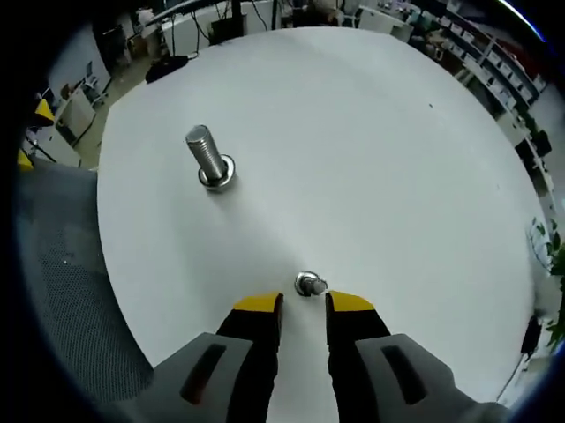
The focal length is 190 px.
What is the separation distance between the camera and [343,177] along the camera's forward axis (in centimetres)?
18.2

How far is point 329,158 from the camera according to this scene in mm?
189

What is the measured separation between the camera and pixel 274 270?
14.6 centimetres

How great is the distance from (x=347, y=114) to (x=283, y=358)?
0.921ft

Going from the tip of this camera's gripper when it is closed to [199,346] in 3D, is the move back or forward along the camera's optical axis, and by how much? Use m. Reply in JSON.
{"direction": "back", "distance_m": 0.080}

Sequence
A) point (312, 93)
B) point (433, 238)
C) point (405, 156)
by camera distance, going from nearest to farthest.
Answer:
1. point (433, 238)
2. point (405, 156)
3. point (312, 93)

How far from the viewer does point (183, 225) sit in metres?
0.152

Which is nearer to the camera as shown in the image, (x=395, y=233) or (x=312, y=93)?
(x=395, y=233)

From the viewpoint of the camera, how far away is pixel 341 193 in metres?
0.175

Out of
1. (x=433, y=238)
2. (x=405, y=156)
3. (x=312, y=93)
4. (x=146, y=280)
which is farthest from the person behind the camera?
(x=312, y=93)

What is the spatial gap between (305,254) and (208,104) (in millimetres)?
237

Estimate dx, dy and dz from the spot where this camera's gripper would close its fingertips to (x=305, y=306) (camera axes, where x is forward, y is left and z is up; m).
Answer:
(0.010, 0.004, -0.021)

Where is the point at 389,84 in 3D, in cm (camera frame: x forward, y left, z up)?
(27.4, -18.5, 25.4)

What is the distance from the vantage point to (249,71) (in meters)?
0.248

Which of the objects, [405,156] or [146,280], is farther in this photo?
[405,156]

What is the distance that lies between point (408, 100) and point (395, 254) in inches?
11.66

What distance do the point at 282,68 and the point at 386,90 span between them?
0.621ft

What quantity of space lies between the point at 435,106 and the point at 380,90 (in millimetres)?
159

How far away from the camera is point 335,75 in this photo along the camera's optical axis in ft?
0.849

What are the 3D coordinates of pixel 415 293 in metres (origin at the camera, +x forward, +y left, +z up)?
(0.145, -0.117, -0.080)

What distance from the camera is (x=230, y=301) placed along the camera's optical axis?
0.134m

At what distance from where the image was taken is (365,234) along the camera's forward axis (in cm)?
16.2

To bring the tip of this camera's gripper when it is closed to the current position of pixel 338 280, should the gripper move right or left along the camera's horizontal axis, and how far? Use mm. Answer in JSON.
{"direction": "right", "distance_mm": 24}

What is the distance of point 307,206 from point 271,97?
16.7 centimetres

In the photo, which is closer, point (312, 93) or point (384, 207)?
point (384, 207)

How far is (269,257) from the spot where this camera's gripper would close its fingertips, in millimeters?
44

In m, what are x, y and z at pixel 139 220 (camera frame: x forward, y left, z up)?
(0.149, 0.168, -0.010)
